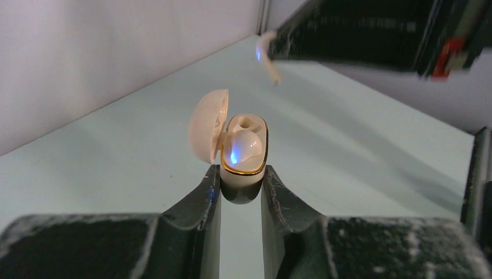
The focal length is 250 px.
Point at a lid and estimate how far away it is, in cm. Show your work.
Position in the image: (209, 116)
Edges: (191, 119), (223, 127)
Size in pixels = √((223 - 191)² + (127 - 119)²) = 33 px
Physical size ≈ 1.6 cm
Depth = focal length · physical size / size in pixels = 250 · 1.6 / 33 = 12.1 cm
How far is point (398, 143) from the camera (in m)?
0.576
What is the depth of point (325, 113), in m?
0.620
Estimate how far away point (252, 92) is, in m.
0.643
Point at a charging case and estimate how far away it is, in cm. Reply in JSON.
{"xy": [210, 139], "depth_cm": 11.7}
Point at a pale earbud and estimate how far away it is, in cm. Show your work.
Position in the image: (246, 148)
Edges: (239, 130), (248, 159)
Size in pixels = √((248 - 239)² + (159 - 130)²) = 30 px
Physical size ≈ 1.4 cm
Depth = focal length · physical size / size in pixels = 250 · 1.4 / 30 = 11.7 cm
